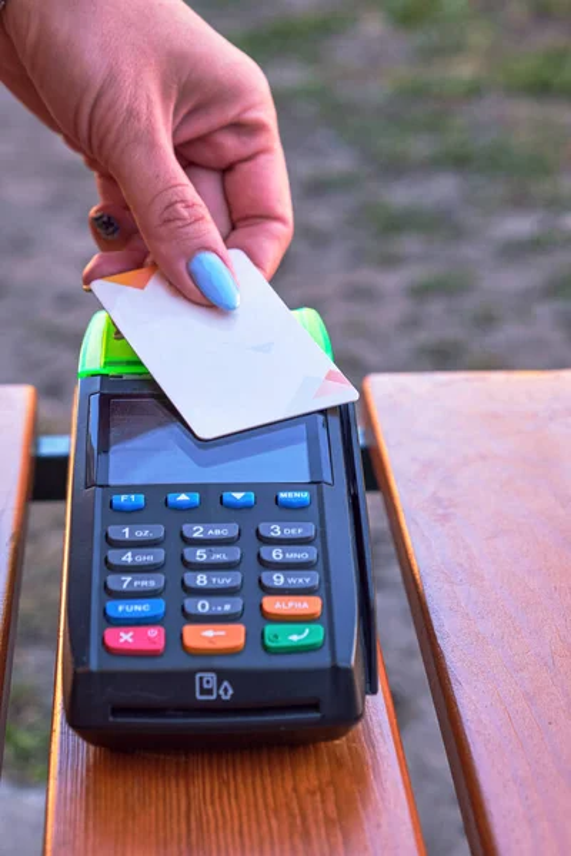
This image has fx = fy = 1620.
What's the overall length of the credit card? Round it.
=> around 9 centimetres
Tell me how wide the payment terminal is. Round it.
=> Probably around 9 centimetres.
What's the z-distance of the green enter key at pixel 293,638 from the camera? Round it.
=> Roughly 43 centimetres.
camera to the orange correct key at pixel 213,638 distance pls
Round it.
=> About 43 centimetres.
